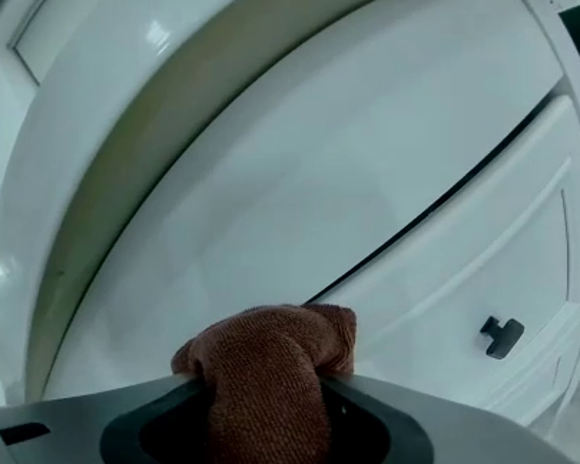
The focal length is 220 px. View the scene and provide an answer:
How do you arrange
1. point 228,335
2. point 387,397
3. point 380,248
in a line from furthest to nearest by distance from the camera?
point 380,248 → point 228,335 → point 387,397

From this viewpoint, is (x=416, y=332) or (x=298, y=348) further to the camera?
(x=416, y=332)

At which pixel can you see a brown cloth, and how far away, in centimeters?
(265, 381), 6.6 centimeters

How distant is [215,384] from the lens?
6.7 centimetres

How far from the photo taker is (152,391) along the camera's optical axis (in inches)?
2.06

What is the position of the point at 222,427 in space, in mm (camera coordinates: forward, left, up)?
(55, 22, -68)

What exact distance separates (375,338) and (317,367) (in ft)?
0.153

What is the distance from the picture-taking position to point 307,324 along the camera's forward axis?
89 millimetres

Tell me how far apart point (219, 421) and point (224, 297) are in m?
0.060

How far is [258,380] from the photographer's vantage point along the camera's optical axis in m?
0.066

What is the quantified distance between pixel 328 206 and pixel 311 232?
1.4 cm

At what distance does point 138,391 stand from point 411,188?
137 mm

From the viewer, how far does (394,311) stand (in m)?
0.106

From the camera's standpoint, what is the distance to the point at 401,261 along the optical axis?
10.0 centimetres

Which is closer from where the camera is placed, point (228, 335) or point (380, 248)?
point (228, 335)

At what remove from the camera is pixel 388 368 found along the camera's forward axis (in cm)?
11.7

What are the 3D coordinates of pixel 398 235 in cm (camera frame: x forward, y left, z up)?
(10.0, -5.2, -0.1)

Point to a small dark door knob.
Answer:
(500, 334)

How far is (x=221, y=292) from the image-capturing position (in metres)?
0.105
